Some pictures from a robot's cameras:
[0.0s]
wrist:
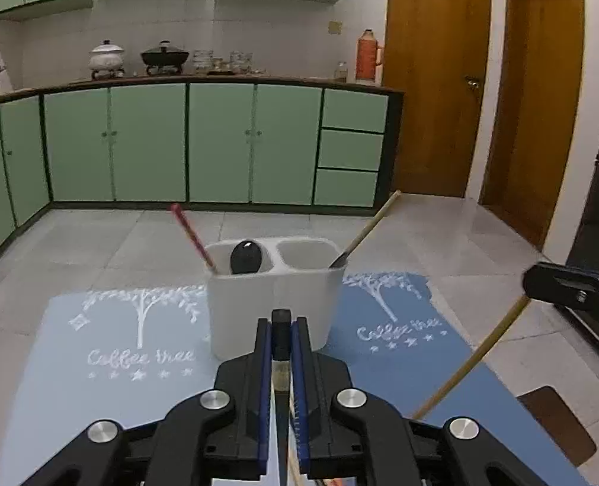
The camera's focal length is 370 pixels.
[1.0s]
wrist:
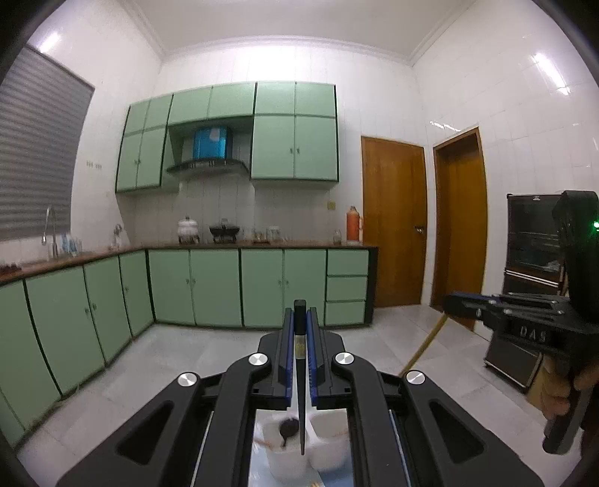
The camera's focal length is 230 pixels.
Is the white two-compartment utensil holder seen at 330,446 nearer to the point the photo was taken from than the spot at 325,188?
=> yes
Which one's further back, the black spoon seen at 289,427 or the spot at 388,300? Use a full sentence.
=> Between the spot at 388,300 and the black spoon seen at 289,427, the one that lies farther from the camera is the spot at 388,300.
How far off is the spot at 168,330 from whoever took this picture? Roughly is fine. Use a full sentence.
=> The camera's distance to the spot at 168,330 comes out to 182 centimeters.
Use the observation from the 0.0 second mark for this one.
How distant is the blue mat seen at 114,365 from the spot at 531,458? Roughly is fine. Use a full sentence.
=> The spot at 531,458 and the blue mat seen at 114,365 are 48 centimeters apart.
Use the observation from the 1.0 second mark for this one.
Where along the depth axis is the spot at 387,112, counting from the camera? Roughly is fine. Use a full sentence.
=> The z-distance from the camera to the spot at 387,112 is 235 centimeters.
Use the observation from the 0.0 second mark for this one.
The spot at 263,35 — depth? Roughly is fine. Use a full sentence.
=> The camera's distance to the spot at 263,35 comes out to 213 centimeters.
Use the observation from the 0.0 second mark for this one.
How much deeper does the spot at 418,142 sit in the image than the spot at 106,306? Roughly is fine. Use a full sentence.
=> The front-to-back separation from the spot at 106,306 back to the spot at 418,142 is 216 centimeters.
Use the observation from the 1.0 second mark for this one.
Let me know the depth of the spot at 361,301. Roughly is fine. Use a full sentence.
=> Relative to the camera, the spot at 361,301 sits at a depth of 202 centimeters.
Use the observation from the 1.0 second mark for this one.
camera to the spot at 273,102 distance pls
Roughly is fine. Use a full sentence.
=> Seen from the camera, the spot at 273,102 lies at a depth of 183 centimeters.
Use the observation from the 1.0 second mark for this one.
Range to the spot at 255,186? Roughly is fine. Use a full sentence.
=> The spot at 255,186 lies at roughly 226 centimeters from the camera.
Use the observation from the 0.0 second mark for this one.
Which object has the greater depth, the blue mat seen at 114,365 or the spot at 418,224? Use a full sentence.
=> Between the spot at 418,224 and the blue mat seen at 114,365, the one that lies farther from the camera is the spot at 418,224.
